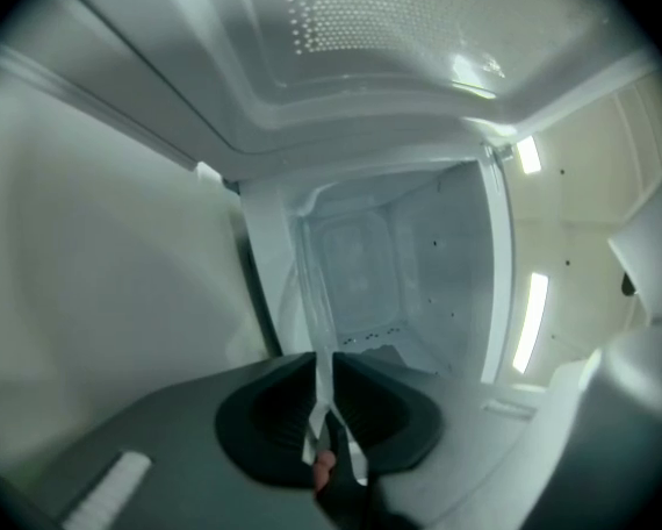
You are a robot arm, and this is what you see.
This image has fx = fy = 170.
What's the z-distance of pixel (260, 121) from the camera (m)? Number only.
0.062
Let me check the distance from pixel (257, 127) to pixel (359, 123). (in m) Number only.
0.052
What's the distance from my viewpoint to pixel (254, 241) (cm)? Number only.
12.2
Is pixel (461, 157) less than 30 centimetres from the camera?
yep
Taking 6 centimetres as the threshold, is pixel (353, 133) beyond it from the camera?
yep
